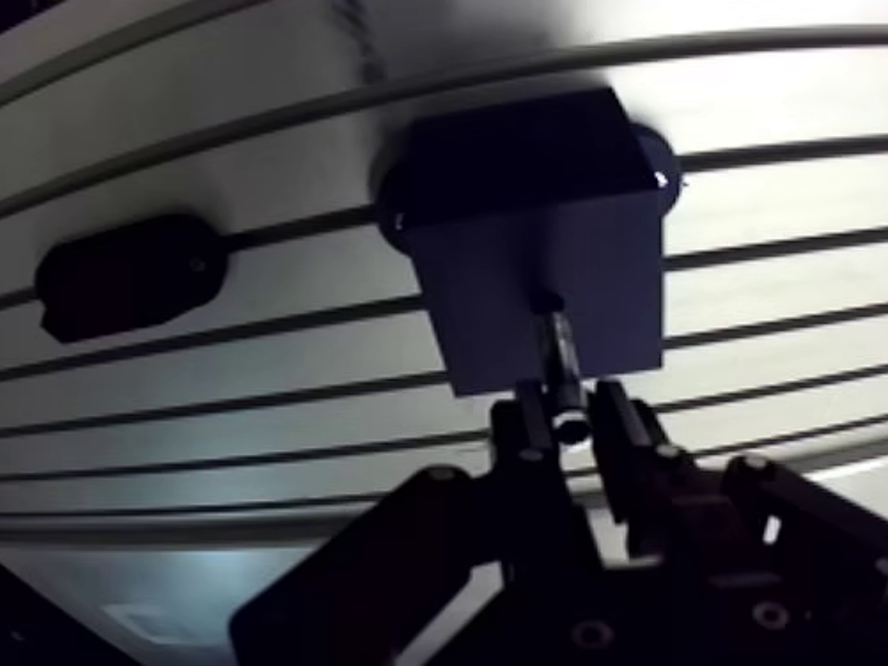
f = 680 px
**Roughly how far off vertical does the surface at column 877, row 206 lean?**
about 90 degrees

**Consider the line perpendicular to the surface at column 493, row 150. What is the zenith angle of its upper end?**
about 89 degrees

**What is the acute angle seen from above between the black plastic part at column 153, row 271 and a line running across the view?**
about 12 degrees

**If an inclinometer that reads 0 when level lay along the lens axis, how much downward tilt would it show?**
about 46 degrees

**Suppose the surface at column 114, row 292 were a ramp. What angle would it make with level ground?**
about 18 degrees

